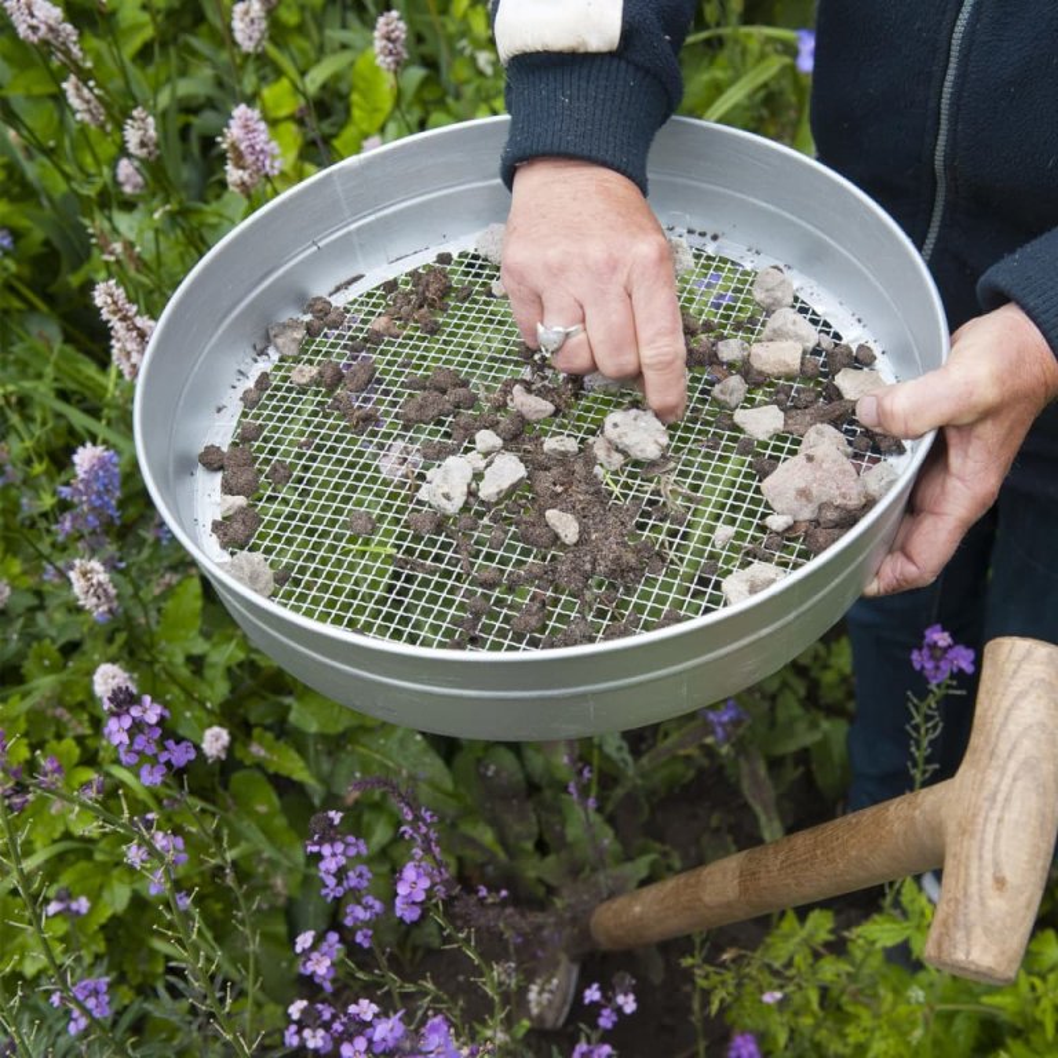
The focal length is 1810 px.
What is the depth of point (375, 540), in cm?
83.9
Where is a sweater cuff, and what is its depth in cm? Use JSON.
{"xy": [583, 112], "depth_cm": 85.8}
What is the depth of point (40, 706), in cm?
113.2
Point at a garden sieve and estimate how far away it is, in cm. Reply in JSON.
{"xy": [416, 582], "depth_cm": 82.8}
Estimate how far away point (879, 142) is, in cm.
97.7
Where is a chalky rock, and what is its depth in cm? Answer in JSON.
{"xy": [813, 484], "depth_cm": 81.4}
